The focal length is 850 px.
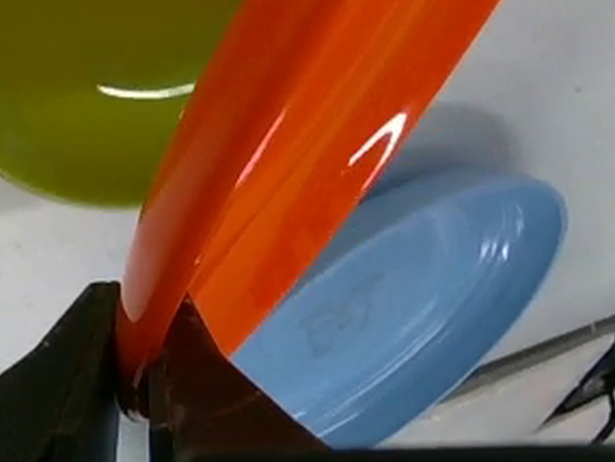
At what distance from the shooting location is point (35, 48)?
0.17 m

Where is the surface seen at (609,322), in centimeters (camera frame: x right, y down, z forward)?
(21.7, 6.6, 66.2)

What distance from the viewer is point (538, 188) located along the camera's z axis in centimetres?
33.7

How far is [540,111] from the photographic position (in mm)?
352

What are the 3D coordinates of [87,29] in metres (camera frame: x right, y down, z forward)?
(-0.048, -0.044, 0.180)

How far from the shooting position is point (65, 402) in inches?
3.46

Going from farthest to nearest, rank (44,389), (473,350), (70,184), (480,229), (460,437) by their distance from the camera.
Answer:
(460,437) → (473,350) → (480,229) → (70,184) → (44,389)

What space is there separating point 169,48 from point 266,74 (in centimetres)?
10.2

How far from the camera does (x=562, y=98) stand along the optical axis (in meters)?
0.35

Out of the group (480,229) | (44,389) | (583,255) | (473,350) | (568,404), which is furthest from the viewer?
(568,404)

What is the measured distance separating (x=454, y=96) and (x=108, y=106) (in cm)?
14.5

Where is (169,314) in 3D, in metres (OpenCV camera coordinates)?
(-0.019, 0.011, 0.113)

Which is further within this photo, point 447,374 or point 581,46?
point 447,374

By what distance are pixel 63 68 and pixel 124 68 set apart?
0.056 feet

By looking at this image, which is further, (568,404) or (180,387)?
(568,404)

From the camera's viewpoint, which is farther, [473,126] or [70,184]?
[473,126]

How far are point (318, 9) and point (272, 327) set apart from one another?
0.24 metres

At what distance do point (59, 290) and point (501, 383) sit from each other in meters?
0.42

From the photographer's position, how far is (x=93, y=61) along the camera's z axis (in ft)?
0.61

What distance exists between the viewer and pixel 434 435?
1.980 ft

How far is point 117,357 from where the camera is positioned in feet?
0.38

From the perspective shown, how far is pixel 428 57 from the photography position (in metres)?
0.20

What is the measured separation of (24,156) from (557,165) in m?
0.28
